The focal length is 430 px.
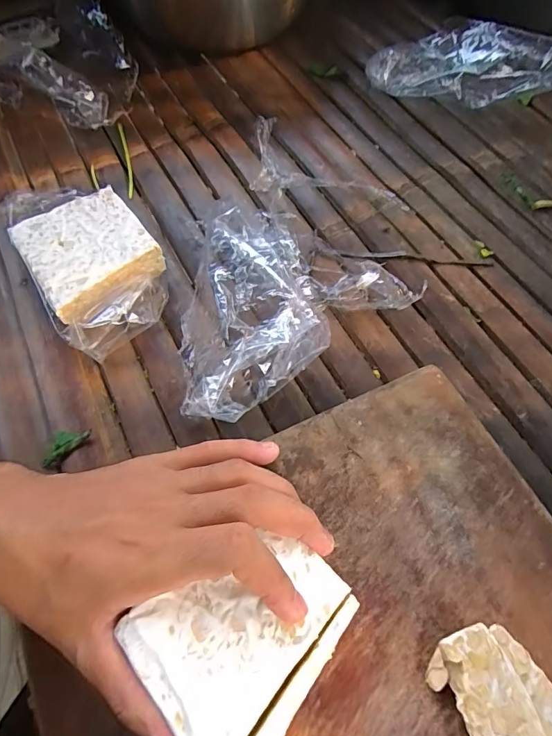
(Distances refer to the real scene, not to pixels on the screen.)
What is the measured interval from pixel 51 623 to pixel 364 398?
0.642 ft

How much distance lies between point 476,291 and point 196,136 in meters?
0.32

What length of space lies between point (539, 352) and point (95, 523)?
0.32m

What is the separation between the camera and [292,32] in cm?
51.1

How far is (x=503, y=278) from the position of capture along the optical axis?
1.158 feet

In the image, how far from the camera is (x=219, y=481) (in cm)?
22.1

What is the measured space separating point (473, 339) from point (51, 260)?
325 mm

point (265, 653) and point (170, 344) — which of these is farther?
point (170, 344)

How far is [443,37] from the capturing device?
43.9 cm

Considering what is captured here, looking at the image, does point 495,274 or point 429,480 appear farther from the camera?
point 495,274

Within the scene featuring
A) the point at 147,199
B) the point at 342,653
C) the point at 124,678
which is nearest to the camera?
the point at 124,678

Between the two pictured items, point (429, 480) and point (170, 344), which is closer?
point (429, 480)

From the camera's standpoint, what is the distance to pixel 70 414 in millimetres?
302

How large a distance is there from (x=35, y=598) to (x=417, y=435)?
0.21 meters

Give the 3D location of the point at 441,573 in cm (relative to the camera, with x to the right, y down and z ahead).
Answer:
(8.8, 10.8, 23.9)

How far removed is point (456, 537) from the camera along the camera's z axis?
24.7 centimetres

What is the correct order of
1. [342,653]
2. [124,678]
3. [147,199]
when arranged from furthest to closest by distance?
[147,199] → [342,653] → [124,678]

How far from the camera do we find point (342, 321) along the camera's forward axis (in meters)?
0.34

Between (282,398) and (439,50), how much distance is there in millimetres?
422

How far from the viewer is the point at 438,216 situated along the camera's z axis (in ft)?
1.25

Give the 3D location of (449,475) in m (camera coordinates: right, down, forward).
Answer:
(0.102, 0.062, 0.260)

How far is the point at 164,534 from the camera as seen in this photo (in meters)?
0.20

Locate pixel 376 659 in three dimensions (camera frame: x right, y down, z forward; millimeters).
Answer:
(50, 142, 224)
